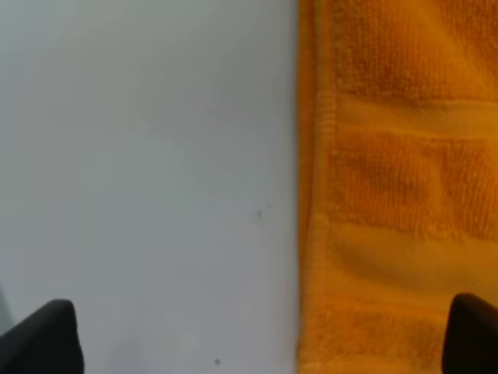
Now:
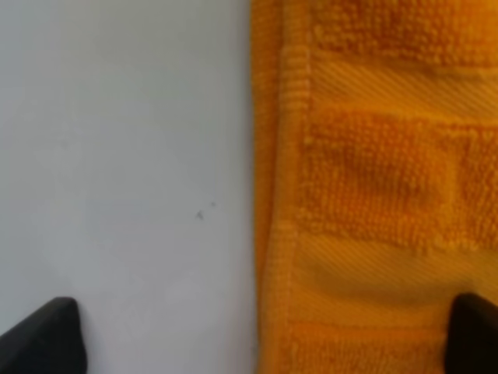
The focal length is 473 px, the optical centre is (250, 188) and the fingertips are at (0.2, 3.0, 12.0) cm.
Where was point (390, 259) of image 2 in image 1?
[396, 241]
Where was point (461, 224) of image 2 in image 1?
[450, 217]
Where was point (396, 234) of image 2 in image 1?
[399, 221]
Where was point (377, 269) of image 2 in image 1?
[387, 249]
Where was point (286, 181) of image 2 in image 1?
[320, 183]
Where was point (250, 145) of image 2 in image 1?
[295, 160]
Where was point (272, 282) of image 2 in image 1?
[310, 261]
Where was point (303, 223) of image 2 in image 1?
[332, 213]
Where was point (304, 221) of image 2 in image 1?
[333, 212]
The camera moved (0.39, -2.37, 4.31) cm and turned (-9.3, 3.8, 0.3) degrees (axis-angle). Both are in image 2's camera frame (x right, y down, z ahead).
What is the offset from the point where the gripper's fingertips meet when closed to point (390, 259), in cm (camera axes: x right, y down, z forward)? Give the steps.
Same point in image 1: (396, 241)
Lens distortion: small
Without the rotation = (396, 241) rotated by (9.3, -3.8, -0.3) degrees = (362, 163)
Disparity in y = 163 - 259 = -96 px
Pixels from centre = 163 - 188 = -25 px
Depth = (focal length * move down - pixels from centre * move ahead) / disparity = (473 * (-2.37) - (-25) * 4.31) / (-96) = (-1121.01 - (-107.75)) / (-96) = -1013.26 / (-96) = 10.6 cm
Right of the camera = (x - centre x) * depth / focal length = (390 - 250) * 10.6 / 473 = 3.1 cm
Down from the camera = (y - centre y) * depth / focal length = (259 - 188) * 10.6 / 473 = 1.6 cm
Offset = (right, down, depth) - fingertips = (3.1, 1.6, 10.6) - (0.2, 3.0, 12.0) = (2.9, -1.4, -1.4) cm
Between the fingers? no
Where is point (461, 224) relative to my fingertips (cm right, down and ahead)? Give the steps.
Same point in image 1: (450, 217)
Lens distortion: small
Without the rotation = (450, 217) rotated by (9.3, -3.8, -0.3) degrees = (414, 139)
Disparity in y = 139 - 224 = -85 px
Pixels from centre = 139 - 188 = -49 px
Depth = (focal length * move down - pixels from centre * move ahead) / disparity = (473 * (-2.37) - (-49) * 4.31) / (-85) = (-1121.01 - (-211.19)) / (-85) = -909.82 / (-85) = 10.7 cm
Right of the camera = (x - centre x) * depth / focal length = (461 - 250) * 10.7 / 473 = 4.8 cm
Down from the camera = (y - centre y) * depth / focal length = (224 - 188) * 10.7 / 473 = 0.8 cm
Offset = (right, down, depth) - fingertips = (4.8, 0.8, 10.7) - (0.2, 3.0, 12.0) = (4.6, -2.2, -1.3) cm
Between the fingers? no
